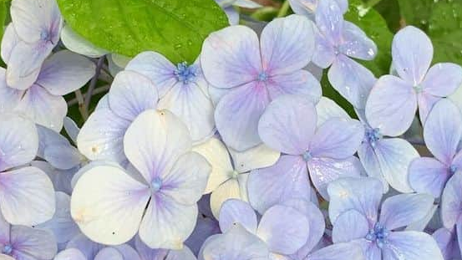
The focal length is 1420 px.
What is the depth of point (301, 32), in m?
0.32
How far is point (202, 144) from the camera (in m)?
0.32
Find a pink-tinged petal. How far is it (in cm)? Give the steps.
Position in the image: (109, 204)
Endpoints: (98, 165), (120, 242)
Apparent size = √((120 - 98)² + (242 - 165)²) = 80 px
Physical size ≈ 1.7 cm
Distance = focal length × physical size / apparent size = 1420 × 1.7 / 80 = 30.2 cm
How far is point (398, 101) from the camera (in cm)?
33.2
